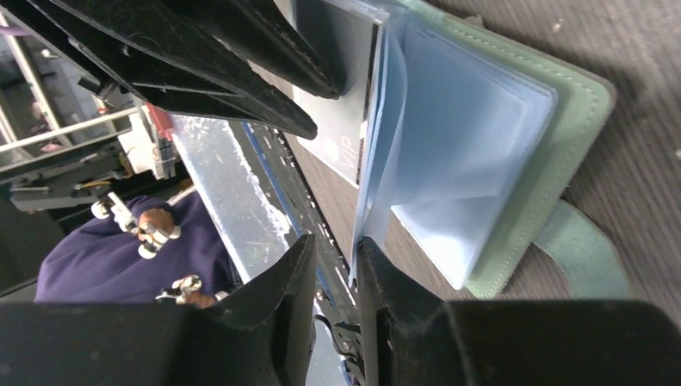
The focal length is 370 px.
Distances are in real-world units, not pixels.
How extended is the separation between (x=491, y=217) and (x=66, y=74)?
4303 mm

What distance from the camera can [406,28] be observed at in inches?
5.29

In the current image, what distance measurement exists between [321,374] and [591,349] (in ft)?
1.665

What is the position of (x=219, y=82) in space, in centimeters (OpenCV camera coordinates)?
(-4.5, -4.1, 13.8)

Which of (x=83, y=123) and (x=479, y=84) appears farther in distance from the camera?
(x=83, y=123)

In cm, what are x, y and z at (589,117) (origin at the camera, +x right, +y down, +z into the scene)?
(6.5, -2.0, 9.6)

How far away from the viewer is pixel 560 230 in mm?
125

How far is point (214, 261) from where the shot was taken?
1.030 m

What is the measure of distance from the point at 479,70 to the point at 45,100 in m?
4.164

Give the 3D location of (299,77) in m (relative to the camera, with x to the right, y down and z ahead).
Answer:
(-0.018, -0.051, 0.166)

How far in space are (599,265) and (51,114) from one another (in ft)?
13.515

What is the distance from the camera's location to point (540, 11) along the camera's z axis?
10.3 centimetres

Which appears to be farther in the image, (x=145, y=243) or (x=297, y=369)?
(x=145, y=243)

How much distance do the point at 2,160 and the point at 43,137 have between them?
1.268ft

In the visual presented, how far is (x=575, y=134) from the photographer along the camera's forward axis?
0.328ft

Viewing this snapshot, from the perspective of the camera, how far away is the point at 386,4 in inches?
5.44

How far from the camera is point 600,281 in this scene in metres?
0.121

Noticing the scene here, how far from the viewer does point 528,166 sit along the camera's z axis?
0.114 m

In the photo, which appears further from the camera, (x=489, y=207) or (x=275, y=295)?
(x=489, y=207)

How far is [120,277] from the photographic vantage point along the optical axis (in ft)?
3.226

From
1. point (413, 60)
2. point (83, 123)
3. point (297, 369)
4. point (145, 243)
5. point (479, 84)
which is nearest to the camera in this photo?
point (297, 369)

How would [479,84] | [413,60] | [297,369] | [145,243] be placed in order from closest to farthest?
1. [297,369]
2. [479,84]
3. [413,60]
4. [145,243]

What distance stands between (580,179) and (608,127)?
0.018 metres
